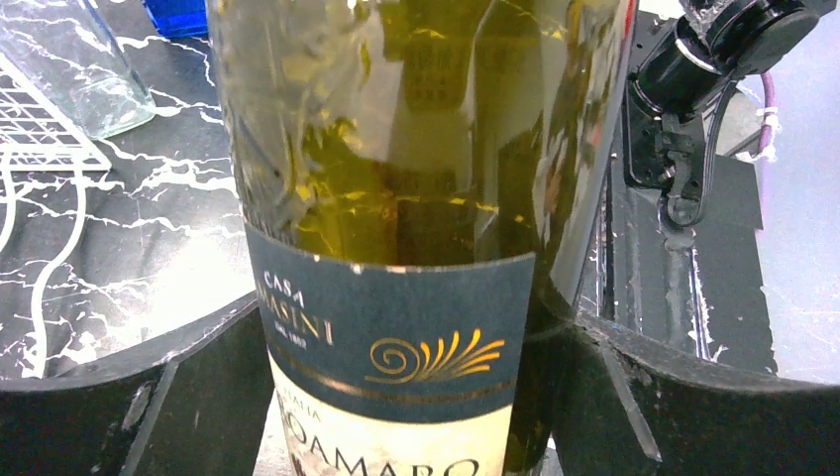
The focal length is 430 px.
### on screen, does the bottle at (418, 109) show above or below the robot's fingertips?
Above.

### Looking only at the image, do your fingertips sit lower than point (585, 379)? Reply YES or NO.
NO.

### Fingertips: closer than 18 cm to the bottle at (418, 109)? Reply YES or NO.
YES.

